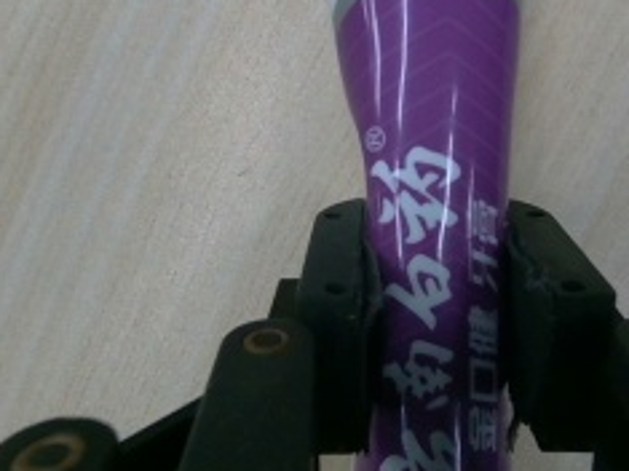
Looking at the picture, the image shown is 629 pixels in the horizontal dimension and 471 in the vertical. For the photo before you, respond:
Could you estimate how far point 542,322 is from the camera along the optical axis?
6.8cm

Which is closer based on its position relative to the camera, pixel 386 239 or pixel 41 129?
pixel 386 239

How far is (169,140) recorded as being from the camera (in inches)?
4.66

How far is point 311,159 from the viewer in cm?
11.4

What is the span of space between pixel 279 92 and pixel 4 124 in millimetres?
57

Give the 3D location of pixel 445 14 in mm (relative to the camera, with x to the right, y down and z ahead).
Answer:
(18, -30, 77)

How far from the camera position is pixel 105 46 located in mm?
118

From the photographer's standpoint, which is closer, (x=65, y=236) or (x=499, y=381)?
(x=499, y=381)

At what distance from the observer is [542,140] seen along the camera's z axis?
0.106m

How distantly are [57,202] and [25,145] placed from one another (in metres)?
0.013

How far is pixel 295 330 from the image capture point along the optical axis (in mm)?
70

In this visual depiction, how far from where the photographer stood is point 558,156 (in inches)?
4.17

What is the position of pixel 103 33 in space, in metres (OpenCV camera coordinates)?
(-0.041, -0.040, 0.118)

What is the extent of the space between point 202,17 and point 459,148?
0.207 feet

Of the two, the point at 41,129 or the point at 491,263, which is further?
the point at 41,129

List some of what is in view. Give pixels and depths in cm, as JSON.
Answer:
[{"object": "tube", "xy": [432, 86], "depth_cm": 7.8}]

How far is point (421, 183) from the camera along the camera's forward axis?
3.12 inches

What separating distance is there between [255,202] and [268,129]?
14 millimetres
